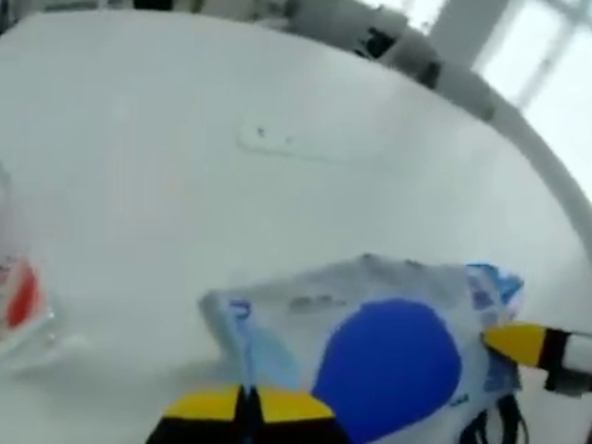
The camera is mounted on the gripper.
- estimated depth of the spot at pixel [248, 400] (inches): 4.1
- nearest pick (the spot at pixel [362, 133], the spot at pixel [201, 169]): spot at pixel [201, 169]
- true distance the spot at pixel [254, 355] to the spot at pixel [248, 400] (inches): 0.8
- less depth (the spot at pixel [254, 355] vs the spot at pixel [232, 112]): spot at pixel [254, 355]
